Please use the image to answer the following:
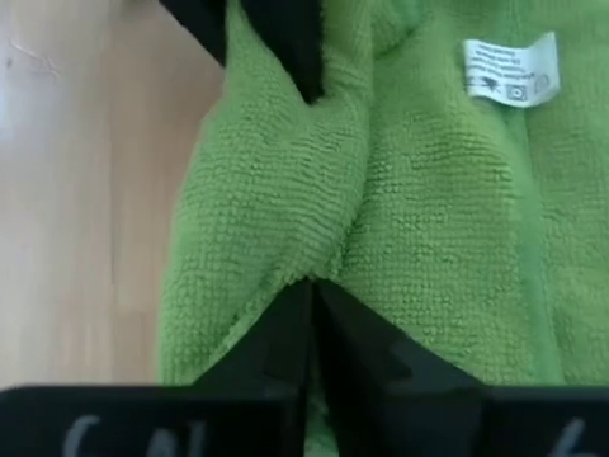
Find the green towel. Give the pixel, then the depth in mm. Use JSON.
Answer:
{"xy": [306, 248], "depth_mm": 106}

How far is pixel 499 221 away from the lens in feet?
0.371

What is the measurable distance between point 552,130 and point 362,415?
0.348 feet

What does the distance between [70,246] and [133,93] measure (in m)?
0.055

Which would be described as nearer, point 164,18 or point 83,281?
point 83,281

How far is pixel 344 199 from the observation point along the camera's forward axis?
0.111 metres

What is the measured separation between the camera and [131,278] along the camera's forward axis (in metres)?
0.115

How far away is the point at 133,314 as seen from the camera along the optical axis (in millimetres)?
112

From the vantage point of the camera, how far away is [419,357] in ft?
0.214

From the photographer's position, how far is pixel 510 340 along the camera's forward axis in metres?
0.107

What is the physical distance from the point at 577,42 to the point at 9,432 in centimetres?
16.3

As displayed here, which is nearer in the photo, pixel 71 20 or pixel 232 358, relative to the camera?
pixel 232 358

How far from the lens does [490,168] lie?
0.116 meters

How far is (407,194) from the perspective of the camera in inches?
4.65

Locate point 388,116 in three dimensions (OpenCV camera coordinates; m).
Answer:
(0.026, -0.035, 0.128)

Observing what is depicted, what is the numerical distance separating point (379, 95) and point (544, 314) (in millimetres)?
78

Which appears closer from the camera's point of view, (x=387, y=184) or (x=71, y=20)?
(x=387, y=184)

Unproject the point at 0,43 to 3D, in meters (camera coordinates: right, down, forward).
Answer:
(-0.115, -0.070, 0.147)
